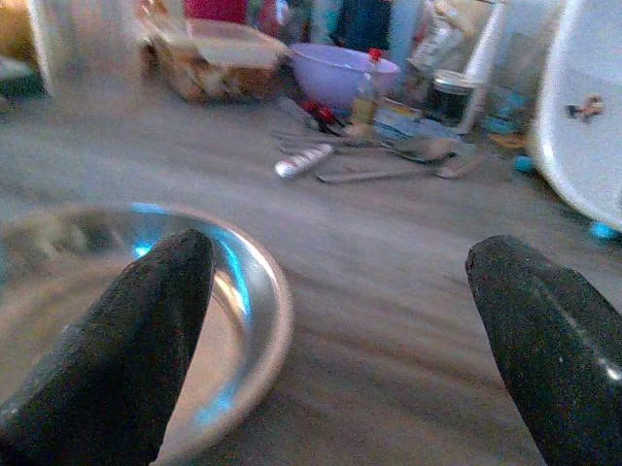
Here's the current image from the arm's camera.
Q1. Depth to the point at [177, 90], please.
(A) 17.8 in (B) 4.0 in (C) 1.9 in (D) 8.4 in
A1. (A)

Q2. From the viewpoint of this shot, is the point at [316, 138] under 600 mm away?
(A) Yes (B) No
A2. (A)

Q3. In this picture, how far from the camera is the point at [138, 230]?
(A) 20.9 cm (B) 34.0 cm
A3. (A)

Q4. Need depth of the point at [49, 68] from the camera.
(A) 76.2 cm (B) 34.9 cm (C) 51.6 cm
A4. (B)

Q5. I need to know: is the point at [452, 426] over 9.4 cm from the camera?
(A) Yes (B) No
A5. (A)

